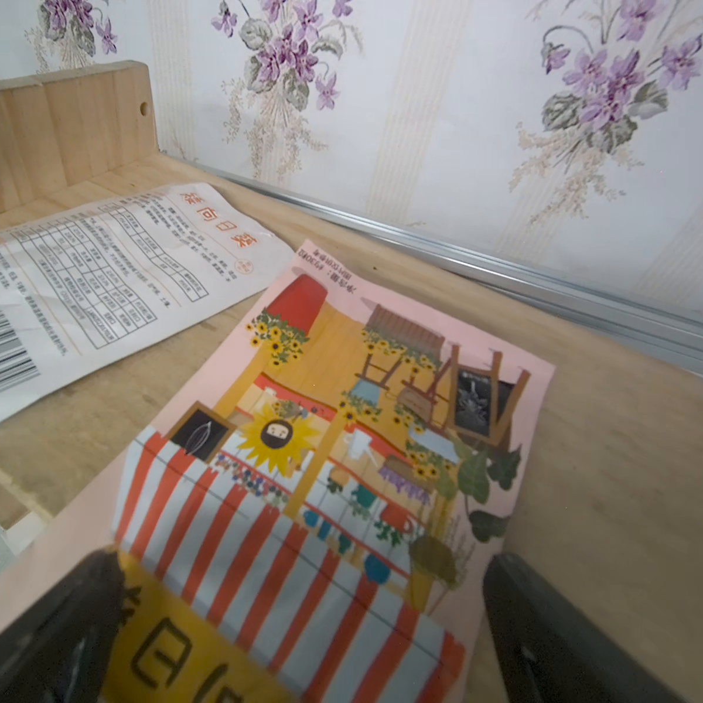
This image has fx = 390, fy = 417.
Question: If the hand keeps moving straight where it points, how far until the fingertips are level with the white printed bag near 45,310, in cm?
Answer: 8.7

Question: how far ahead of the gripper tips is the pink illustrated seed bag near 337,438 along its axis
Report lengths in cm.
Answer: 5.1

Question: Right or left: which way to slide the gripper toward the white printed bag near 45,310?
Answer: left

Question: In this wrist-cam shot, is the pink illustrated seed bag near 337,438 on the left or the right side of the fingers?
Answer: right

